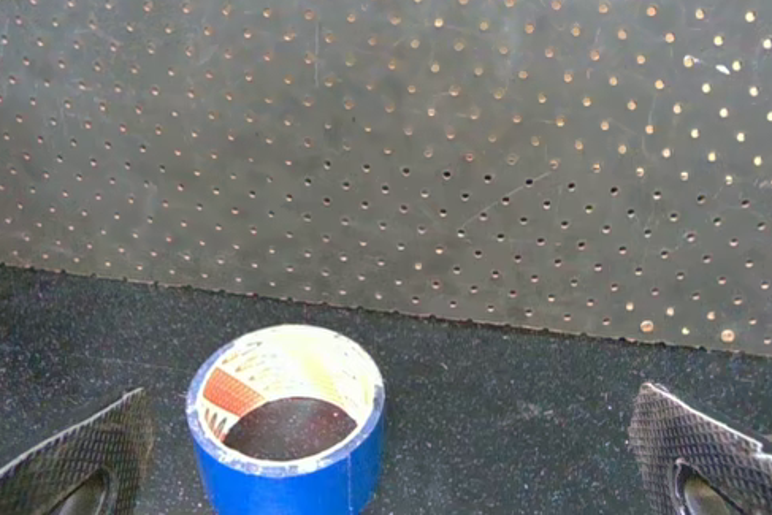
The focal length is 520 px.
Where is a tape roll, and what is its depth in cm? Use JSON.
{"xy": [292, 363], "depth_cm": 28.3}
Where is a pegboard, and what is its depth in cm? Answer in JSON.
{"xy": [571, 144], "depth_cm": 31.4}
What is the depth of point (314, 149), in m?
0.342
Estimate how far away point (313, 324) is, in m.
0.367
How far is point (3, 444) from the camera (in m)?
0.271
